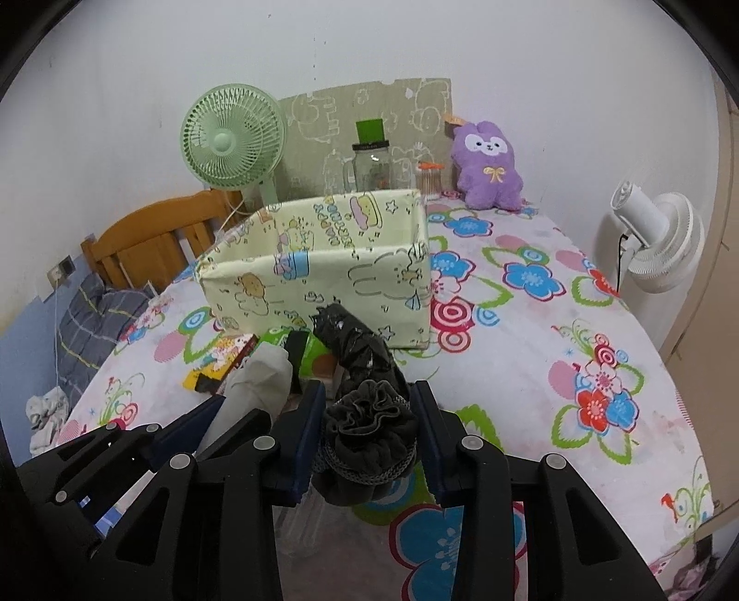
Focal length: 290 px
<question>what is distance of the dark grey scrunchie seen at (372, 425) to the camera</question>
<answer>About 95 millimetres</answer>
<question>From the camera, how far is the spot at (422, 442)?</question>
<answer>About 90 millimetres</answer>
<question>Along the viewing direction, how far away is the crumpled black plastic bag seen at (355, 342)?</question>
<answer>About 182 millimetres</answer>
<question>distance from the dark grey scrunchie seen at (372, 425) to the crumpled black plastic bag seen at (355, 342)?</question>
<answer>About 90 millimetres</answer>
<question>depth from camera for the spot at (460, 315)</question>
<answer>About 268 millimetres</answer>
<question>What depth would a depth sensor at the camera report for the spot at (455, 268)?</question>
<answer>About 336 millimetres</answer>
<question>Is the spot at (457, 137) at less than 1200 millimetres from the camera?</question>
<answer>Yes</answer>
